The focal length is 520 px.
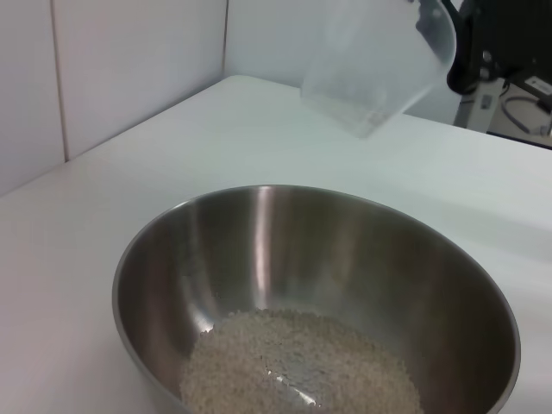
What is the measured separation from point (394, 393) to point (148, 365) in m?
0.15

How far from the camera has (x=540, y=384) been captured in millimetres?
367

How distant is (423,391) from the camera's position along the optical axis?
1.091 ft

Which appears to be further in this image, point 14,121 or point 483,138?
point 483,138

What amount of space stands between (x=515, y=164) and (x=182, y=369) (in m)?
0.53

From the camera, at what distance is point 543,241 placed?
52.7 cm

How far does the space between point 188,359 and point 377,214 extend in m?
0.16

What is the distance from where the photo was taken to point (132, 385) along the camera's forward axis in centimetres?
33.0

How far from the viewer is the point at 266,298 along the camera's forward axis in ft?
1.28

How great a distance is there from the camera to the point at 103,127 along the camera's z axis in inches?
23.52

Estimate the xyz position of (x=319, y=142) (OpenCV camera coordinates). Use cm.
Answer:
(6.3, -8.5, 67.1)

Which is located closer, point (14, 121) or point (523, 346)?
point (523, 346)

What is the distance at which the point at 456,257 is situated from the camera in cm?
33.3

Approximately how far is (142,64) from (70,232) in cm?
26.7

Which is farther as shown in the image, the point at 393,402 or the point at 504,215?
the point at 504,215

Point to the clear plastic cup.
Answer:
[375,65]

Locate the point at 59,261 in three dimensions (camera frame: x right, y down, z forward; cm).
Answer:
(-16.8, 4.2, 42.1)

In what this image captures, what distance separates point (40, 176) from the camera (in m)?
0.53
